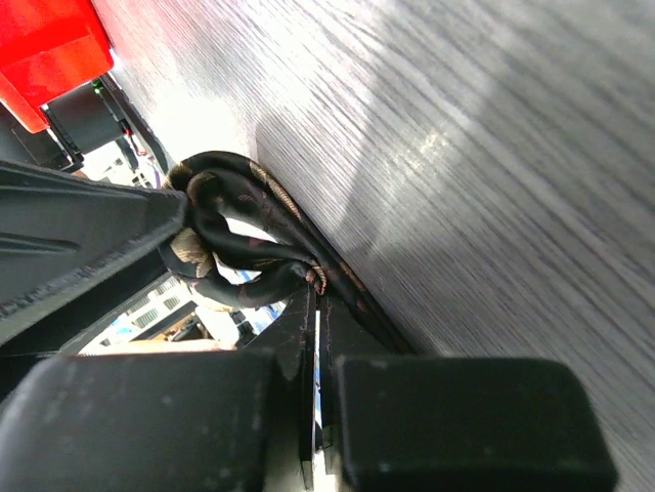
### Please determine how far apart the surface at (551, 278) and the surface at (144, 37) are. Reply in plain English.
Taking depth into account, the surface at (551, 278) and the surface at (144, 37) are 20.3 cm apart.

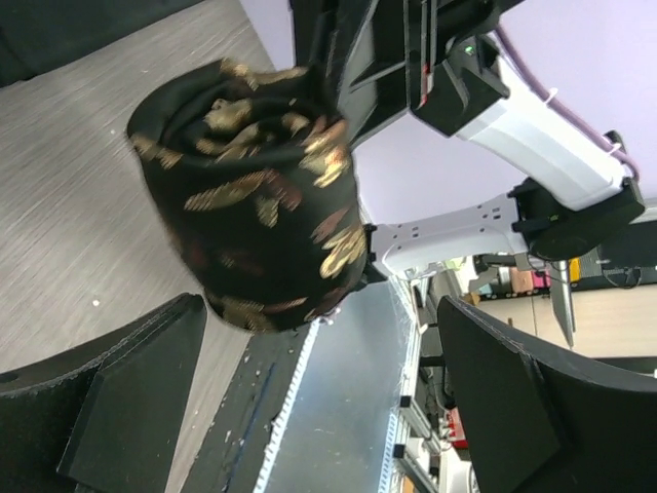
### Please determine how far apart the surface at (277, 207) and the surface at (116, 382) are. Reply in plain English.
Taking depth into account, the surface at (277, 207) and the surface at (116, 382) are 5.4 cm apart.

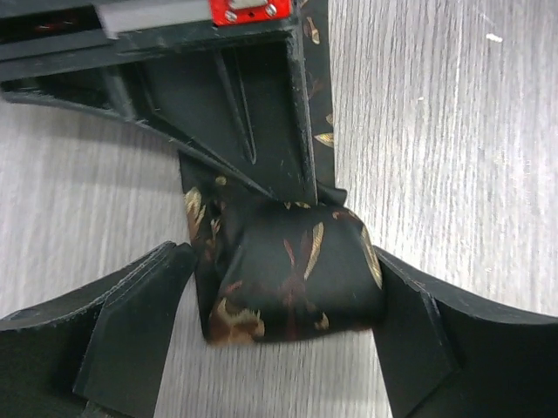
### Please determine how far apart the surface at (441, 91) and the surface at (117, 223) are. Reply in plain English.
Taking depth into account, the surface at (441, 91) and the surface at (117, 223) are 17.5 cm apart.

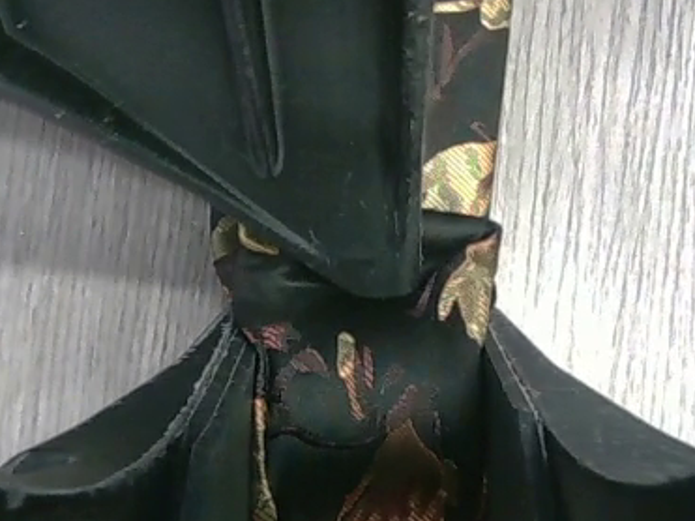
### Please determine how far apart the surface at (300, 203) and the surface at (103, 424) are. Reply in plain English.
Taking depth into account, the surface at (300, 203) and the surface at (103, 424) are 4.0 cm apart.

